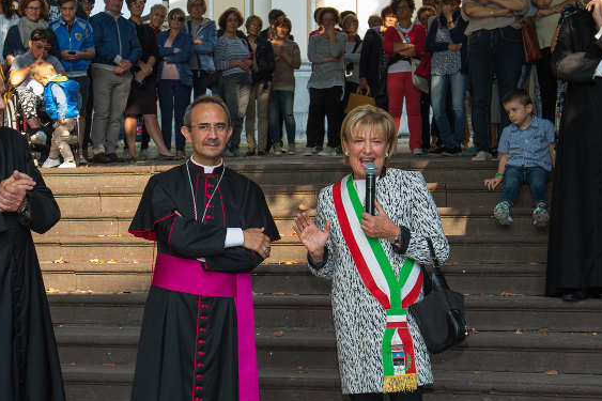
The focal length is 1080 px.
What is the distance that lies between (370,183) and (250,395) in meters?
1.19

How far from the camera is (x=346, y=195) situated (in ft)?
16.9

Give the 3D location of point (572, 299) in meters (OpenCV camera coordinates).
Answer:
(1.67, 0.61, 6.72)

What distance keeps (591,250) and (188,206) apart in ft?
9.03

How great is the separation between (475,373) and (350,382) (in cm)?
153

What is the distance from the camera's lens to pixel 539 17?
9562 millimetres

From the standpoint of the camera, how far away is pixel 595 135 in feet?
21.9

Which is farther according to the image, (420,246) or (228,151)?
(228,151)

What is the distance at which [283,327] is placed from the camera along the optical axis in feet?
23.0

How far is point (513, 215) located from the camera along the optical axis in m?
8.07

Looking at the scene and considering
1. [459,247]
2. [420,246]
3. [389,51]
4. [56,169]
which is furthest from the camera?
[389,51]

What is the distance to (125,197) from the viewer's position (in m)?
8.85

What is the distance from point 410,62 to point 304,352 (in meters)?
6.06

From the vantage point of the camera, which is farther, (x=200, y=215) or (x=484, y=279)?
(x=484, y=279)

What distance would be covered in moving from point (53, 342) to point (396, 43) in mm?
7248

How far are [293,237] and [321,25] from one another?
5.73 meters

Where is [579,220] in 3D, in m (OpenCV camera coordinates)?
(1.70, 0.13, 6.69)

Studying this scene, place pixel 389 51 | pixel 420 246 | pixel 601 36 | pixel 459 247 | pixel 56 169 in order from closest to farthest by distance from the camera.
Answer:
pixel 420 246
pixel 601 36
pixel 459 247
pixel 56 169
pixel 389 51

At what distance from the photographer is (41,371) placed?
16.7 feet

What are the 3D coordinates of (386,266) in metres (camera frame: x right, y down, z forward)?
(0.39, 0.31, 4.99)

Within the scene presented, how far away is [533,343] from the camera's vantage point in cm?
631

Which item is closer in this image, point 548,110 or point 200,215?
point 200,215

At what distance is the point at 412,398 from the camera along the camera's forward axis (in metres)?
4.93
